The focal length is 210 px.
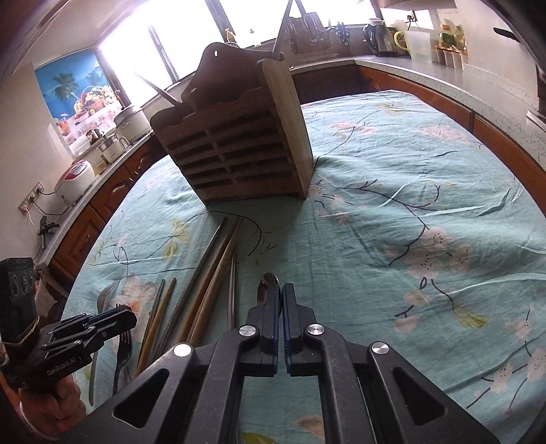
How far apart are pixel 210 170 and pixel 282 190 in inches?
3.04

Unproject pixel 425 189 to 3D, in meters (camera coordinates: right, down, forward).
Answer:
(0.131, -0.039, 0.149)

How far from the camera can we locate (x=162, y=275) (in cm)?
19.2

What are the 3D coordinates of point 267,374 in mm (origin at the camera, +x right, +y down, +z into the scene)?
(-4, 52, 65)

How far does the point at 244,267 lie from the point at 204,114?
0.439ft

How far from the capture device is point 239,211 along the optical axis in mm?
214

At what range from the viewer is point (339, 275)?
0.132 metres

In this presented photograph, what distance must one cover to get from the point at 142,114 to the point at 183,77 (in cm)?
56.0

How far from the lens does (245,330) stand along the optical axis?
7.5 cm

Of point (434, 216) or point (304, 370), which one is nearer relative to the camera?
point (304, 370)

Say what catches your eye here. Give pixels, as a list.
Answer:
- metal spoon (263, 287)
- rice cooker (73, 178)

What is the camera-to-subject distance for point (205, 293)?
157 mm

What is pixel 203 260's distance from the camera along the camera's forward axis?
0.184 meters

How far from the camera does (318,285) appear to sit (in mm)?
133

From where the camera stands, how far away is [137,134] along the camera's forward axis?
117.5cm

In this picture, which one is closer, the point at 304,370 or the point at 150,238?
the point at 304,370

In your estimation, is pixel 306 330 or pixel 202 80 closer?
pixel 306 330

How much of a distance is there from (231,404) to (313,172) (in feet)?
0.703
